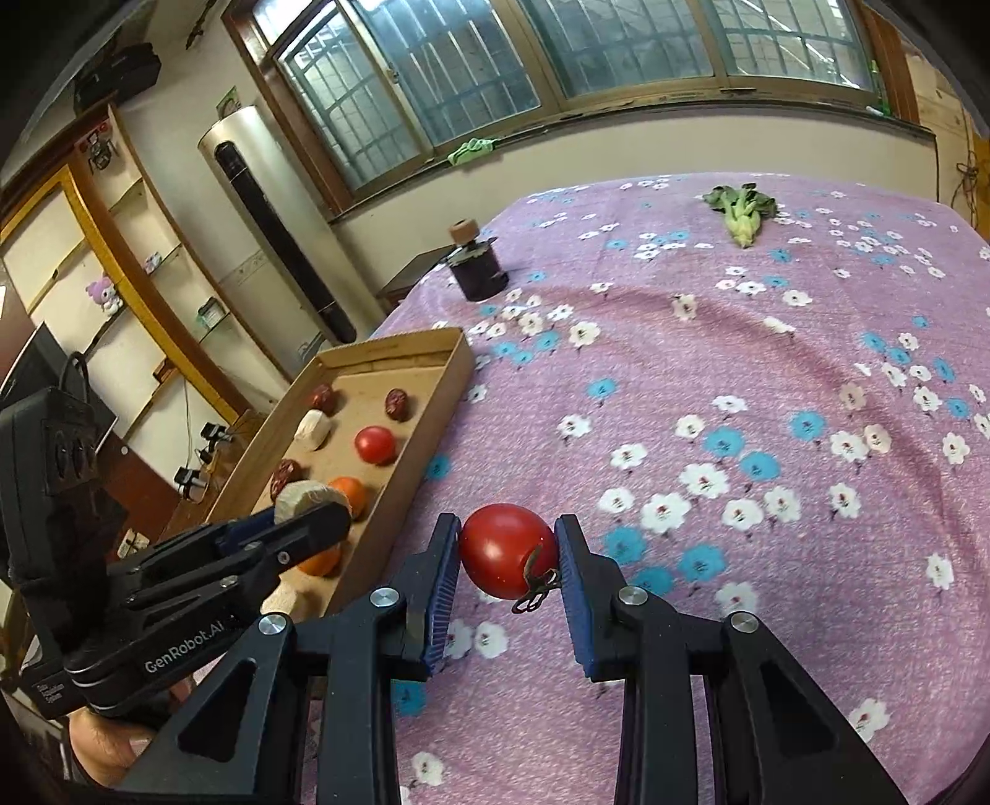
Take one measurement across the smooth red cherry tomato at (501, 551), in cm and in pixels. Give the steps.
Actual span ≈ 2.8 cm
Edges: (470, 578), (540, 518)
Span in pixels = √((540 - 470)² + (578 - 518)²) = 92 px
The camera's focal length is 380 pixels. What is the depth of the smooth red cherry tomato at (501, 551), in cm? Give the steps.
Depth = focal length × actual span / span in pixels = 380 × 2.8 / 92 = 11.6 cm
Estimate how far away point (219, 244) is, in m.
1.424
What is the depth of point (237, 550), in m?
0.142
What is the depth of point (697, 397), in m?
0.217
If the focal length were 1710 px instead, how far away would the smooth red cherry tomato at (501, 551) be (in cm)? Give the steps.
Depth = focal length × actual span / span in pixels = 1710 × 2.8 / 92 = 52.0 cm
